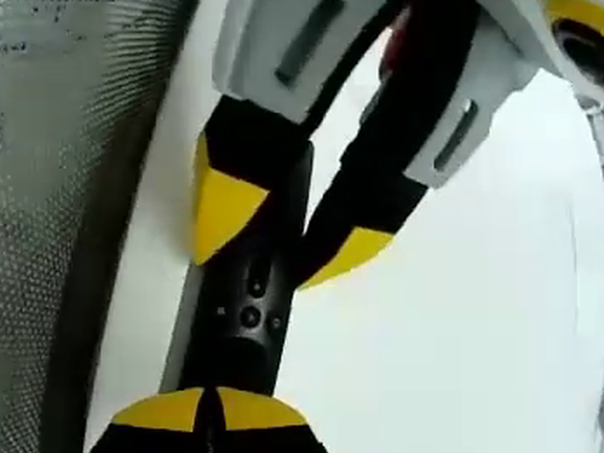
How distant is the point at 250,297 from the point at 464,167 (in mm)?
217

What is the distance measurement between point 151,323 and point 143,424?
0.172 feet

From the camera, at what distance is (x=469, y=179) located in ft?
0.892

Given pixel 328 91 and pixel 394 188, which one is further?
pixel 394 188

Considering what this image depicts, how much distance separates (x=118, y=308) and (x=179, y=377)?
34 mm

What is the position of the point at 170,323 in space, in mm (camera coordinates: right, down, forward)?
(-47, 37, 126)

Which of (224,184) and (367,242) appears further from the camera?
(367,242)

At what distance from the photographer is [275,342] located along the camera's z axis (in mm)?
137

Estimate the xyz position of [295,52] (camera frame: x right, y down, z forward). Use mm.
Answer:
(0, -41, 81)

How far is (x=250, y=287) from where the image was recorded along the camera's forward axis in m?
0.138

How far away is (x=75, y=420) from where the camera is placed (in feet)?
0.340

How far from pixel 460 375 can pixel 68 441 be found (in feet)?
0.772

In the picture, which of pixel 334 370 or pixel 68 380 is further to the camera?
pixel 334 370

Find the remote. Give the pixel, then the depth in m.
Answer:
[249, 313], 0.134 m

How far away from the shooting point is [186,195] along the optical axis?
0.140 metres

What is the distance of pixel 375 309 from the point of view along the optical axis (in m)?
0.190

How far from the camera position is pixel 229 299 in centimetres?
13.2

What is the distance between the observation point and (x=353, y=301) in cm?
18.2
